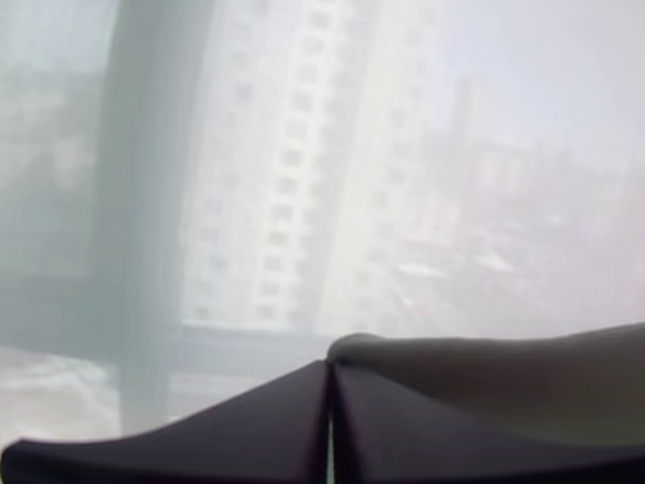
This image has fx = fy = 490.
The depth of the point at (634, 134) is 29.6in.
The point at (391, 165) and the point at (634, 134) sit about 19.2in from each other.
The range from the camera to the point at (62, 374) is 27.1in.
